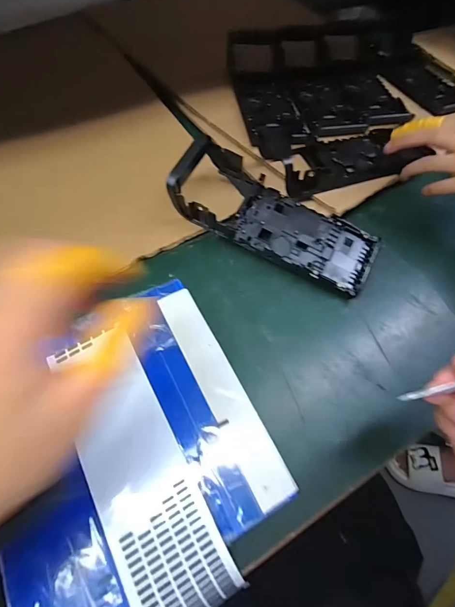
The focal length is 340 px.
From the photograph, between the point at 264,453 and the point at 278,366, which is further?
the point at 278,366

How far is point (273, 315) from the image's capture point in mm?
327

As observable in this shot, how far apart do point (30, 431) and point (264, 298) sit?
23.6cm

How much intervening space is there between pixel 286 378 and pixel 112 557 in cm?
17.6

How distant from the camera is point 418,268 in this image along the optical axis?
365 millimetres

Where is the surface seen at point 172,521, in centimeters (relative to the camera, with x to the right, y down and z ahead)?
(-3.7, 14.8, 24.1)

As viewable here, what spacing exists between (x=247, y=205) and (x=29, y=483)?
0.994ft

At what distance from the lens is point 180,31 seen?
57.1 cm

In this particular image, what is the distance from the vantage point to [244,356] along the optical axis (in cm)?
30.3

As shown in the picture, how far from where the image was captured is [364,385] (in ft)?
0.99

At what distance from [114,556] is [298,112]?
1.687 ft

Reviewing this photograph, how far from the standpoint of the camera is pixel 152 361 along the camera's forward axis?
0.29 metres

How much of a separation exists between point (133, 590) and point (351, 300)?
28.3 cm

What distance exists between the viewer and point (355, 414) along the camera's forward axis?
0.963 ft

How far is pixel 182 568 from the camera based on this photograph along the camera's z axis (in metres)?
0.23

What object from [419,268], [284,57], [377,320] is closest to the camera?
[377,320]

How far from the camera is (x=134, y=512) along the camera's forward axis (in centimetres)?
24.3

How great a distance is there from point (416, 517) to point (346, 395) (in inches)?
10.13

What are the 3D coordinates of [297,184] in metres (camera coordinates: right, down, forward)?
(0.075, -0.128, 0.356)

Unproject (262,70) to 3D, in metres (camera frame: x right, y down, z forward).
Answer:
(0.052, -0.344, 0.487)

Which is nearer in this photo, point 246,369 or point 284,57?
point 246,369

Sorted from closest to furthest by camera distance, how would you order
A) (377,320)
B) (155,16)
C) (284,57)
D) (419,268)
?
1. (377,320)
2. (419,268)
3. (284,57)
4. (155,16)

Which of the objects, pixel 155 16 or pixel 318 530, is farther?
pixel 155 16
